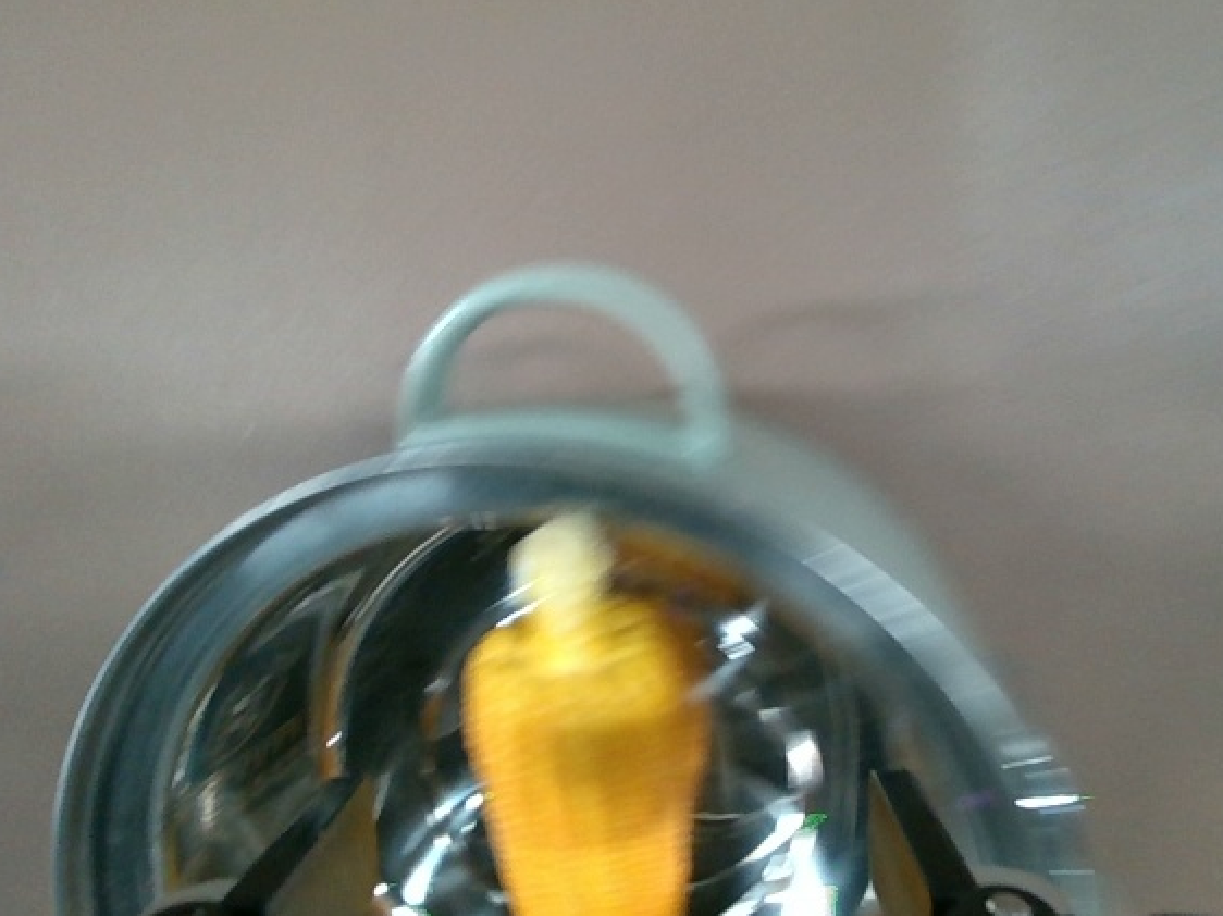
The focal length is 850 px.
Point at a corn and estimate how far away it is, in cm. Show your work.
Position in the image: (586, 729)
Edge pixels: (471, 756), (706, 756)
Apparent size = 706 - 471 = 235 px
Physical size ≈ 5.4 cm
Distance from the camera = focal length × physical size / apparent size = 850 × 5.4 / 235 = 19.5 cm
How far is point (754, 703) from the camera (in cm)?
22.1
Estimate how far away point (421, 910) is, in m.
0.27
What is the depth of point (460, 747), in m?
0.27
